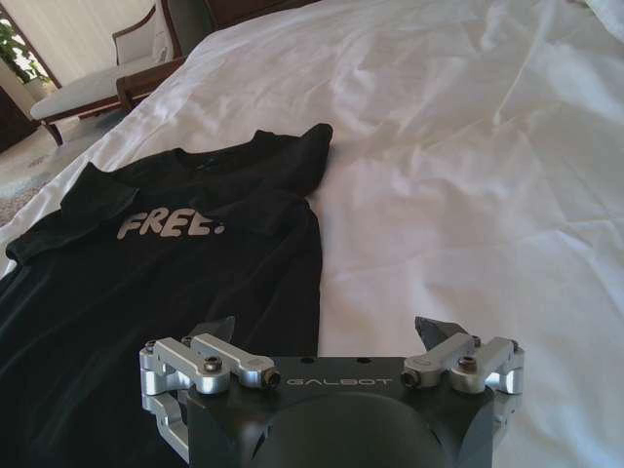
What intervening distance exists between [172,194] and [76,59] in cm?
424.2

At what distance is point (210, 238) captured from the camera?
0.481 meters

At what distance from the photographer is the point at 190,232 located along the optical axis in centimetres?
49.8

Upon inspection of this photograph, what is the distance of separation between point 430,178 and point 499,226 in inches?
3.84

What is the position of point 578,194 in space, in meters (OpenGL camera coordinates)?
(0.231, 0.036, -0.321)

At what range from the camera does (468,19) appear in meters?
0.743

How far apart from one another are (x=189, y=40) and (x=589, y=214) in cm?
327.5

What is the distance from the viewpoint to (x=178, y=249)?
476 millimetres

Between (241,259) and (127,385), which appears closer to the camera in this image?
(127,385)

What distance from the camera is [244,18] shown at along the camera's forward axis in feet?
9.271

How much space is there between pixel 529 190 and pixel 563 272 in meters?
0.092

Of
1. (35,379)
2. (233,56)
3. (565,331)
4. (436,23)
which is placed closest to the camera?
(565,331)

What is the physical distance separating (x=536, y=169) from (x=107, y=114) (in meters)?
4.435

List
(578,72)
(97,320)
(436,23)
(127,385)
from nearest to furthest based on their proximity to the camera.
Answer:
(127,385) → (97,320) → (578,72) → (436,23)

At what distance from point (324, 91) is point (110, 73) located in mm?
3455

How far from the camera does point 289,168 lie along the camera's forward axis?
488 mm

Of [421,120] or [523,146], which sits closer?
[523,146]

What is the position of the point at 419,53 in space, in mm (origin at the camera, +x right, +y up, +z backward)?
(206, 335, -690)

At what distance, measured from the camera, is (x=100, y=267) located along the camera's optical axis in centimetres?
47.6

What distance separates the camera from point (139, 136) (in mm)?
850

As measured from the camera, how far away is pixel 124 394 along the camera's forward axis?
1.039 ft

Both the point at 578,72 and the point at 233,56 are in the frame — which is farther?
the point at 233,56

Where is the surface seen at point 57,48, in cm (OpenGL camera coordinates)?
(-247.2, 187.1, -374.5)
